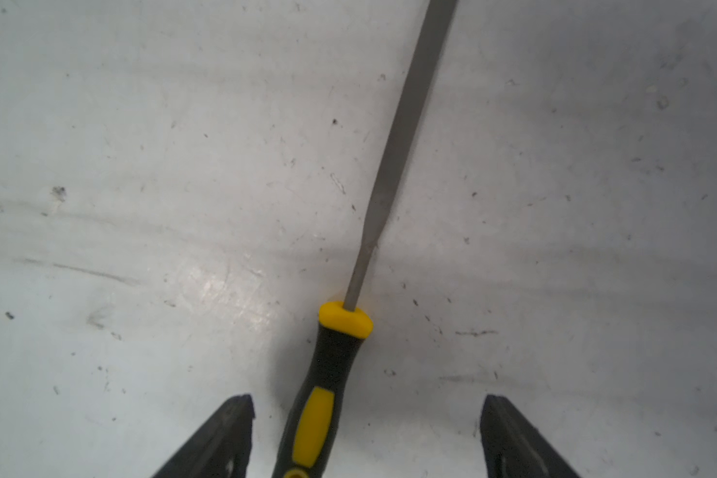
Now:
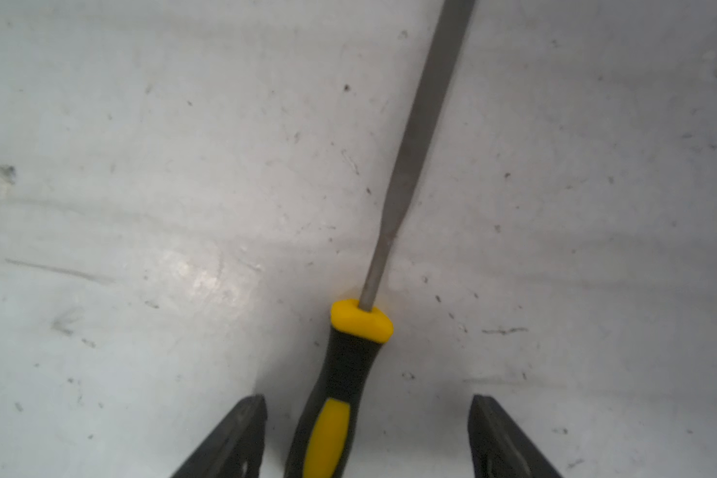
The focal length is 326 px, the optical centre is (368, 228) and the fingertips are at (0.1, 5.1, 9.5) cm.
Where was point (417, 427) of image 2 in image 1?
[399, 420]
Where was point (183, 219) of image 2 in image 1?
[198, 231]
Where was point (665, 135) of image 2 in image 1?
[616, 158]
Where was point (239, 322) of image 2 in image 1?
[242, 320]
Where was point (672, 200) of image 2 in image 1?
[626, 216]
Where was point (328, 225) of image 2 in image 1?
[319, 237]
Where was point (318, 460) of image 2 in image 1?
[306, 442]
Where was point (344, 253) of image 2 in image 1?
[332, 260]
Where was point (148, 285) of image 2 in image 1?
[167, 287]
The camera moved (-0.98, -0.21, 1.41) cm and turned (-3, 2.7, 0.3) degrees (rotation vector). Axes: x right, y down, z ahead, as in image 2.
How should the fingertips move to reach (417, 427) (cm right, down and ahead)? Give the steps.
Match in image 1: (399, 420)
Lens distortion: small
Corrected for the turn = (399, 420) rotated by (3, -2.7, -0.3) degrees = (384, 397)
Parallax in x = 384 − 417 = -33 px
Pixels from centre = 384 − 368 = 16 px
Depth = (focal length × move right − pixels from centre × move ahead) / parallax = (326 × (-0.98) − 16 × 1.41) / (-33) = (-319.48 − 22.56) / (-33) = -342.04 / (-33) = 10.4 cm
Right of the camera ≈ 1.6 cm
Down from the camera ≈ 5.9 cm
Offset = (right, down, depth) − fingertips = (1.6, 5.9, 10.4) − (0.1, 5.1, 9.5) = (1.5, 0.8, 0.9) cm
Between the fingers? maybe
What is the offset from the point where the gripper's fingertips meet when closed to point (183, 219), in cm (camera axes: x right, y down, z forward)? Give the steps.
Match in image 1: (198, 231)
Lens distortion: small
Corrected for the turn = (198, 231) rotated by (3, -2.7, -0.3) degrees = (178, 215)
Parallax in x = 178 − 183 = -5 px, too small to triangulate
Estimated depth ≈ 8.8 cm
Right of the camera = (x − centre x) × depth / focal length = (183 − 368) × 8.8 / 326 = -5.0 cm
Down from the camera = (y − centre y) × depth / focal length = (219 − 228) × 8.8 / 326 = -0.2 cm
Offset = (right, down, depth) − fingertips = (-5.0, -0.2, 8.8) − (0.1, 5.1, 9.5) = (-5.1, -5.3, -0.7) cm
Between the fingers? no
